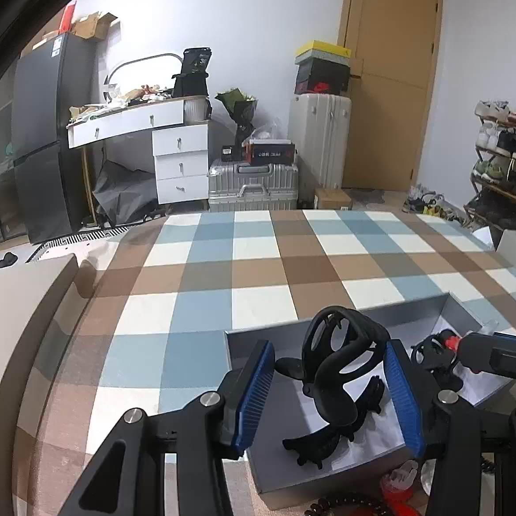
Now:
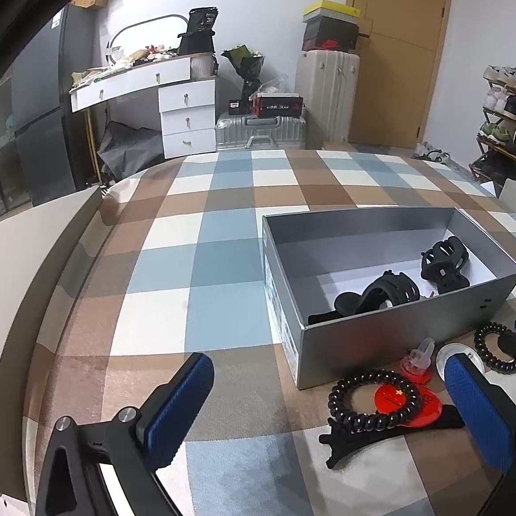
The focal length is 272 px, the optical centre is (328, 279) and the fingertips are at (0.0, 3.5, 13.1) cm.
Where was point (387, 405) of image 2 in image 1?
out of view
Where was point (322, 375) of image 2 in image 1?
[295, 498]
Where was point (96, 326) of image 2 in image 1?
[72, 418]
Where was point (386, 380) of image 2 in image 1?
[362, 504]
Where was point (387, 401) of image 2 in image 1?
out of view
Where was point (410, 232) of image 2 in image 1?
[397, 326]
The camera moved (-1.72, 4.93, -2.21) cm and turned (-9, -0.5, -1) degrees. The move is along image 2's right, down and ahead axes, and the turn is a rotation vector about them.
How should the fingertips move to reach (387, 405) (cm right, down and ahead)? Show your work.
In image 1: out of view, so can't triangulate
Depth ≈ 14.5 cm
Right of the camera ≈ 3.4 cm
Down from the camera ≈ 7.4 cm
From the fingertips = (right, down, depth) − fingertips = (3.4, 7.4, 14.5) − (0.0, 3.5, 13.1) = (3.4, 3.9, 1.4) cm
Between the fingers? no
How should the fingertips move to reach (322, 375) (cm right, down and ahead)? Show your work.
In image 1: (295, 498)
Lens distortion: too large to triangulate
Depth ≈ 15.4 cm
Right of the camera ≈ -0.3 cm
Down from the camera ≈ 5.7 cm
From the fingertips = (right, down, depth) − fingertips = (-0.3, 5.7, 15.4) − (0.0, 3.5, 13.1) = (-0.3, 2.2, 2.3) cm
Between the fingers? no
